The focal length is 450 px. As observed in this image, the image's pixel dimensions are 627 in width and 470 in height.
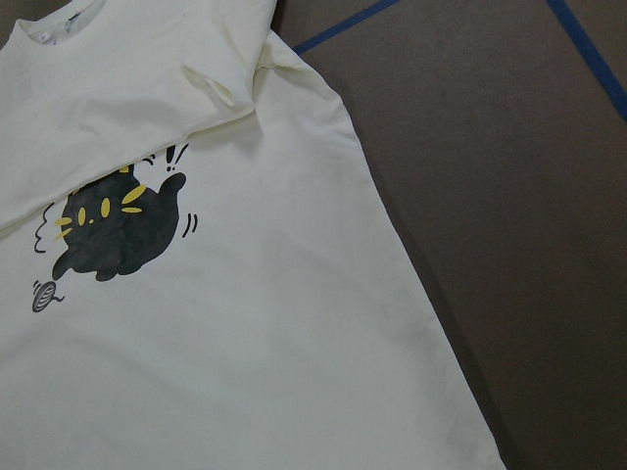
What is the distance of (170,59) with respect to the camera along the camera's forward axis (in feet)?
1.50

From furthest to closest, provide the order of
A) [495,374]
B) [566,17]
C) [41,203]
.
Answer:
1. [41,203]
2. [566,17]
3. [495,374]

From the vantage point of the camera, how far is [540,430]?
25.1cm

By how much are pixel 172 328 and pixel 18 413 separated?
6.82 inches

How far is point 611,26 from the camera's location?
299mm

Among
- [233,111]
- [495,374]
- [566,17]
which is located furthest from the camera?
[233,111]

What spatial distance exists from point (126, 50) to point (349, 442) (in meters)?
0.45

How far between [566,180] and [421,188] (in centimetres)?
9.0

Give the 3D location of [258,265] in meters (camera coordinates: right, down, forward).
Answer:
(-0.043, 0.025, 0.346)

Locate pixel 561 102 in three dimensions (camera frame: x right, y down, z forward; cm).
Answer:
(16.3, -8.6, 29.8)

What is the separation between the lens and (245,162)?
0.38 m

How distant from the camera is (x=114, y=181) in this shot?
0.43m

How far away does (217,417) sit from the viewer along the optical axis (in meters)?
0.32

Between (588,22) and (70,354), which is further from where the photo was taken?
(70,354)

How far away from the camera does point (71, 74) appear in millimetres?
512

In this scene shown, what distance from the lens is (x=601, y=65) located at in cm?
29.4

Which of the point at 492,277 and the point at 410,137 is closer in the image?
the point at 492,277

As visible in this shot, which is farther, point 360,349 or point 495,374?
point 360,349

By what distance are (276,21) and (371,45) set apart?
0.10 m

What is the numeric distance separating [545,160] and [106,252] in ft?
1.19

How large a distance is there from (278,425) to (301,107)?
24.4 centimetres

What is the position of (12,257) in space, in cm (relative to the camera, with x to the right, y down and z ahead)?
(-30.8, 2.4, 45.9)

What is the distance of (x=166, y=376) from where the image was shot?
34.9 centimetres
